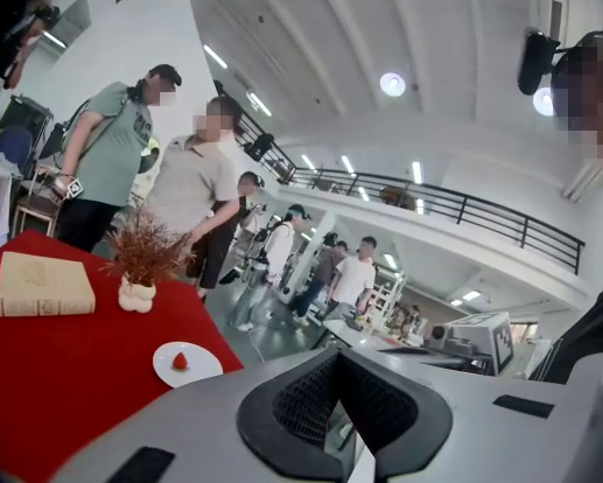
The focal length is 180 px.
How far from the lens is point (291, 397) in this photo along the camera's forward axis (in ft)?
0.198

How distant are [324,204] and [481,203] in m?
3.432

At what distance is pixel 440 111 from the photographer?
2.595 metres

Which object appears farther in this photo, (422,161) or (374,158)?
(374,158)

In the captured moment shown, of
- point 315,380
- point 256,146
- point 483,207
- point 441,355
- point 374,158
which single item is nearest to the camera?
point 315,380

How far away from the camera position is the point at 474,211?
7.921ft

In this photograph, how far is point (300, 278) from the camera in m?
3.758

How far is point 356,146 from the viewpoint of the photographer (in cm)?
417.2

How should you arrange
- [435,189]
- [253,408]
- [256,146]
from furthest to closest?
[256,146], [435,189], [253,408]

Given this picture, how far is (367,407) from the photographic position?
0.061 m

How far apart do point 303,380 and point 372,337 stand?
1.618m

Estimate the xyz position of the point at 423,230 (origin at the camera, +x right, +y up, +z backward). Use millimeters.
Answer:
(2196, 252, -2730)

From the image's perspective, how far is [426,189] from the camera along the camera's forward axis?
10.441 ft

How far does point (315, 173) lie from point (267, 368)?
18.424 ft

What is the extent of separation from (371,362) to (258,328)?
246.9 cm

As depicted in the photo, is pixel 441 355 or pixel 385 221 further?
pixel 385 221

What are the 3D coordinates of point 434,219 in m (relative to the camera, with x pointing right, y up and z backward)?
(2.355, 0.452, -2.626)

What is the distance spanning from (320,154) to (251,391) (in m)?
5.712

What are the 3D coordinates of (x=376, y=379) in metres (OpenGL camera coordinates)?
(0.032, -0.062, -0.060)

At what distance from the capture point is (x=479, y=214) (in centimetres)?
233.0

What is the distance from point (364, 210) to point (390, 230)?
2.391 ft

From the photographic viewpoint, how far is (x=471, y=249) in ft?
6.953

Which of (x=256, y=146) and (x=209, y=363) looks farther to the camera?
(x=256, y=146)
